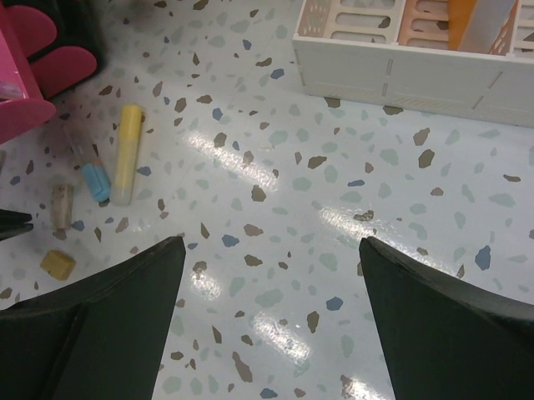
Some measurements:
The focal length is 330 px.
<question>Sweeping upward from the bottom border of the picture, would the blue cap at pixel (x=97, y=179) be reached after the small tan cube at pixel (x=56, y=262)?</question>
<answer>yes</answer>
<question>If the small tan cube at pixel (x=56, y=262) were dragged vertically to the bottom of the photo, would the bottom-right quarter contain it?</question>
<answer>no</answer>
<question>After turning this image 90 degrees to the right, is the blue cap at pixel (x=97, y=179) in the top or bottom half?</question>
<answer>top</answer>
